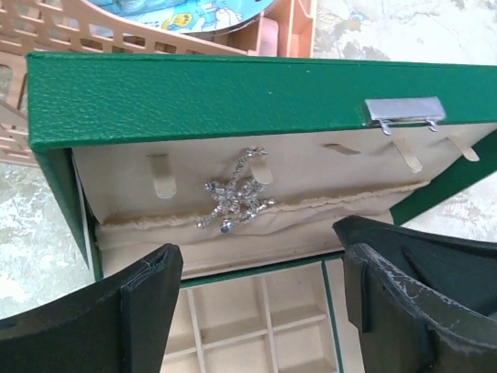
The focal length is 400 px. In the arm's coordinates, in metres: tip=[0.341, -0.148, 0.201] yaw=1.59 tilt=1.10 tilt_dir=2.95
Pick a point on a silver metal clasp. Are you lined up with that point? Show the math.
Silver metal clasp: pixel (400, 110)
Spot straight below the gripper: (204, 264)
Gap right in the image: about 0.033 m
Gap up in the image: about 0.046 m
Image right, in the arm's axes = (cos(yaw), sin(yaw)) = (cos(1.59), sin(1.59)) = (-0.019, 1.000)
Image up, in the arm's axes = (-sin(yaw), cos(yaw)) = (-1.000, -0.019)
Move = gap right * image right + gap up * image up = 0.033 * (-0.019, 1.000) + 0.046 * (-1.000, -0.019) = (-0.047, 0.032) m
New position = tip + move = (0.341, -0.148) + (-0.047, 0.032) = (0.294, -0.116) m
Length of the move = sqrt((-0.047)^2 + 0.032^2) = 0.057 m
Lined up (within 0.02 m)? 0.057 >= 0.02, so no
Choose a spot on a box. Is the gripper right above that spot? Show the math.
Box: pixel (348, 159)
Spot straight below the gripper: (204, 264)
Gap right in the image: about 0.054 m
Gap up in the image: about 0.052 m
Image right, in the arm's axes = (cos(yaw), sin(yaw)) = (cos(1.59), sin(1.59)) = (-0.019, 1.000)
Image up, in the arm's axes = (-sin(yaw), cos(yaw)) = (-1.000, -0.019)
Move = gap right * image right + gap up * image up = 0.054 * (-0.019, 1.000) + 0.052 * (-1.000, -0.019) = (-0.053, 0.053) m
New position = tip + move = (0.341, -0.148) + (-0.053, 0.053) = (0.288, -0.095) m
Length of the move = sqrt((-0.053)^2 + 0.053^2) = 0.075 m
Lined up (within 0.02 m)? 0.075 >= 0.02, so no
